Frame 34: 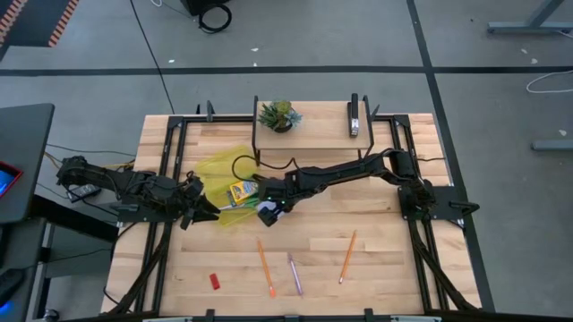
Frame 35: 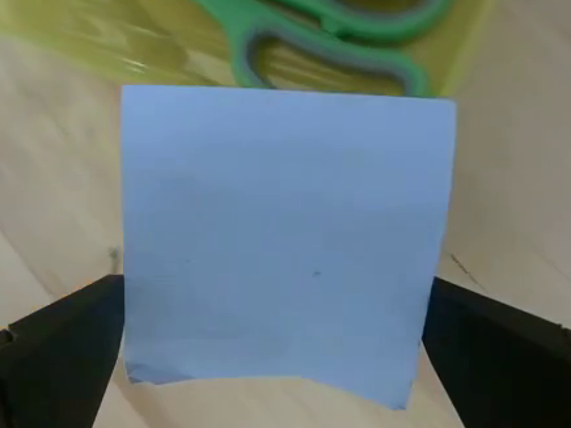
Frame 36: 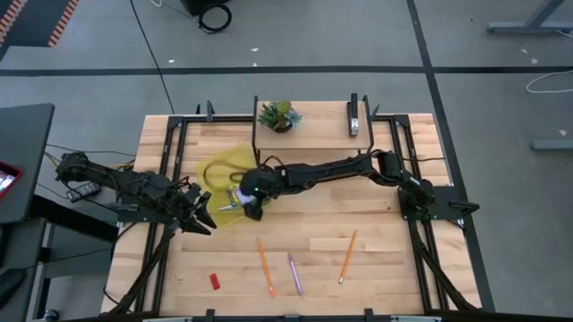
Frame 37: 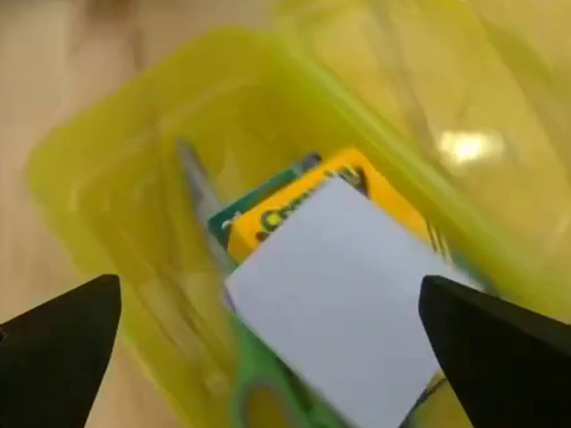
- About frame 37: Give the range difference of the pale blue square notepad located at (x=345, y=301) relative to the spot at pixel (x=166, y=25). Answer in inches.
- About -4.2 in
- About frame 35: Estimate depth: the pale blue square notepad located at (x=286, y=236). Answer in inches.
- About 3.8 in
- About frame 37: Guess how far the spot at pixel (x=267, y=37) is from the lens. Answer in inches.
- About 10.1 in
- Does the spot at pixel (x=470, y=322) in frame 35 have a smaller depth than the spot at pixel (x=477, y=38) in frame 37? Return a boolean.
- True
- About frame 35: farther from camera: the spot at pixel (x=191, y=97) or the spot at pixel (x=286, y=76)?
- The spot at pixel (x=286, y=76)
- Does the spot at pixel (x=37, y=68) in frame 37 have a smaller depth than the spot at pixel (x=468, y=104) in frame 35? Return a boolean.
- False
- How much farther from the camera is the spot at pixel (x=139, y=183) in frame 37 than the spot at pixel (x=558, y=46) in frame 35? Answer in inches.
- 2.9 in
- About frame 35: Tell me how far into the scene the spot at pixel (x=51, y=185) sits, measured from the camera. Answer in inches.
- About 8.0 in
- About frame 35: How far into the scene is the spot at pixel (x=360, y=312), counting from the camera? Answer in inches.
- About 4.0 in
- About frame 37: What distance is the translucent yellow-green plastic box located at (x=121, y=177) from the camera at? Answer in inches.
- About 8.8 in
